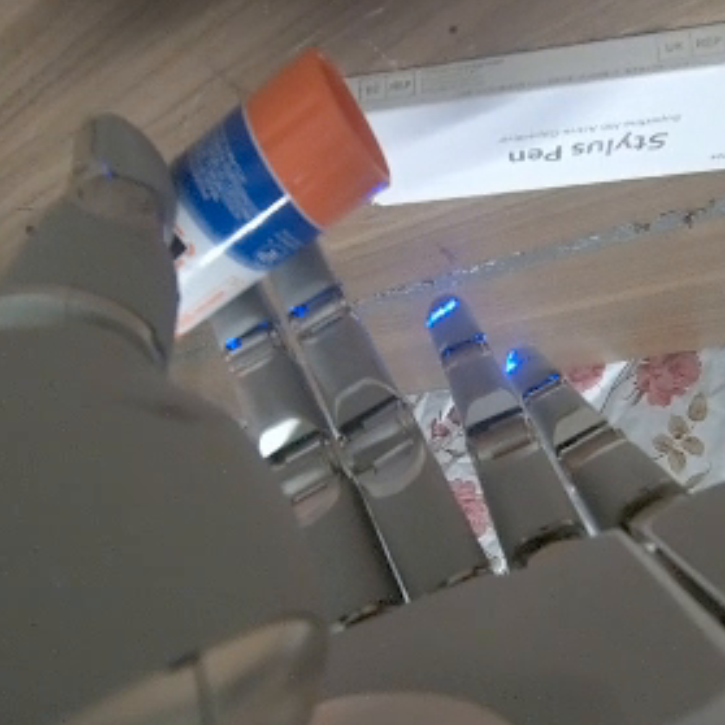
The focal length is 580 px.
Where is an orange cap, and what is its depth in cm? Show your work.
Position in the image: (318, 146)
Endpoints: (273, 168), (359, 110)
Span in pixels = √((359 − 273)² + (168 − 110)²) = 104 px
Real span ≈ 1.8 cm
Distance from the camera = focal length × real span ÷ span in pixels = 580 × 1.8 ÷ 104 = 10.0 cm
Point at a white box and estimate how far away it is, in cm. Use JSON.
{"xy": [710, 97], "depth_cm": 20.6}
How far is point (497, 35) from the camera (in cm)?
19.8
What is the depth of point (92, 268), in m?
0.08
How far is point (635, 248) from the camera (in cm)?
34.8
